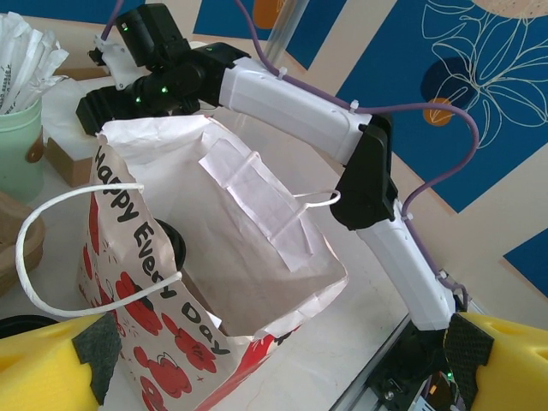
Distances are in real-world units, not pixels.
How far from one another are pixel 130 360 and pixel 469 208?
72.0 centimetres

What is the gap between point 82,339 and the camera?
79 millimetres

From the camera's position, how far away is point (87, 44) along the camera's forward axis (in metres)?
0.624

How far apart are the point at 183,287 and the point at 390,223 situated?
0.292 metres

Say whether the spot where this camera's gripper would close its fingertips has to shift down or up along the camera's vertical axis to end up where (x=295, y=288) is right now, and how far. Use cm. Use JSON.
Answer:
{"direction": "down", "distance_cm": 4.3}

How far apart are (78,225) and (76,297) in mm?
113

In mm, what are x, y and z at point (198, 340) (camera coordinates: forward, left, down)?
(226, 51, 91)

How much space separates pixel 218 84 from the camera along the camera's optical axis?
1.321 feet

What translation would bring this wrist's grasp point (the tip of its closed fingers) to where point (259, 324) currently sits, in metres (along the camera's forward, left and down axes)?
(0.280, 0.018, 0.098)

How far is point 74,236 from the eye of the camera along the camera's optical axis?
46.5cm

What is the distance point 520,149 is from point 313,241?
0.577 m

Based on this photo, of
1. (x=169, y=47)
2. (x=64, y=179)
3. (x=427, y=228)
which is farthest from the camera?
(x=427, y=228)

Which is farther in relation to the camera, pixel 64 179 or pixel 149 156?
pixel 64 179

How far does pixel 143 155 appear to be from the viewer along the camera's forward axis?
0.314m

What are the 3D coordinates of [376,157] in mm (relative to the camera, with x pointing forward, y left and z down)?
(365, -110, -52)

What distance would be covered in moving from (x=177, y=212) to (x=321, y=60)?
0.652 m

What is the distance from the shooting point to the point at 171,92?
431 millimetres

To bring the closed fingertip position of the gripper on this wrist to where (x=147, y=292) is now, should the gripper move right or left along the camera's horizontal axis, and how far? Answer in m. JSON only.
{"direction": "left", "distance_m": 0.076}

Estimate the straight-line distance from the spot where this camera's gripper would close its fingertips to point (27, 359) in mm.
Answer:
58

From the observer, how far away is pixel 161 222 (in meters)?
0.394

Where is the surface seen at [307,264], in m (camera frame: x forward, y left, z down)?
(0.305, -0.030, 0.053)

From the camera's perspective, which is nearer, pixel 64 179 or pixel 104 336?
pixel 104 336

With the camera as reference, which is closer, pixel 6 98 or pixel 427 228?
pixel 6 98

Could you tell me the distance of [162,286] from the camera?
0.653ft

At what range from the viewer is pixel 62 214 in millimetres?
479

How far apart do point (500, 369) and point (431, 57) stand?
0.780m

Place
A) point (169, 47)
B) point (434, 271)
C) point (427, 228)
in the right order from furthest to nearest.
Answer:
point (427, 228)
point (434, 271)
point (169, 47)
